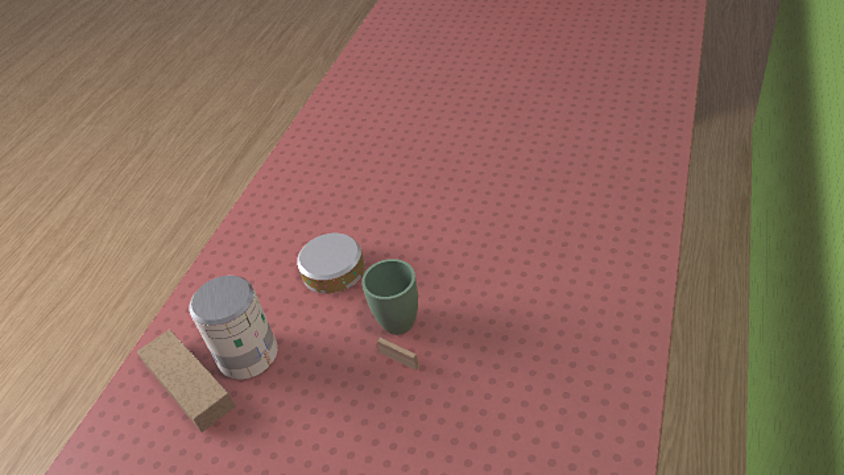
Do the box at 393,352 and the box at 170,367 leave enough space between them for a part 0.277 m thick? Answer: No.
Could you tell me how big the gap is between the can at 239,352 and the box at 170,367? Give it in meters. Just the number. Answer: 0.014
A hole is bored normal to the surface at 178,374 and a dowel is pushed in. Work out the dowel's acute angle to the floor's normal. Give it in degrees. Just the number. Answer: 0
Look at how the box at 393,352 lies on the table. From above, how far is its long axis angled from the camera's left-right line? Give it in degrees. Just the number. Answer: 34
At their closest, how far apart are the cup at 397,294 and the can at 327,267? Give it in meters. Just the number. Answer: 0.060
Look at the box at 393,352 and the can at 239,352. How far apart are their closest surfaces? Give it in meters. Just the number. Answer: 0.127
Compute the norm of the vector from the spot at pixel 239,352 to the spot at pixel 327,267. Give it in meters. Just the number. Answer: 0.166
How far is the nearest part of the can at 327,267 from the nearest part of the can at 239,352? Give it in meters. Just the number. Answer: 0.081
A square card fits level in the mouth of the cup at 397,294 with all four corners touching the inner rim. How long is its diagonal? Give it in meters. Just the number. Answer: 0.056
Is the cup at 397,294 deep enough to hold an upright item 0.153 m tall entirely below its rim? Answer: No.
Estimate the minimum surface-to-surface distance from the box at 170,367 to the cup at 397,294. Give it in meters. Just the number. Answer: 0.186
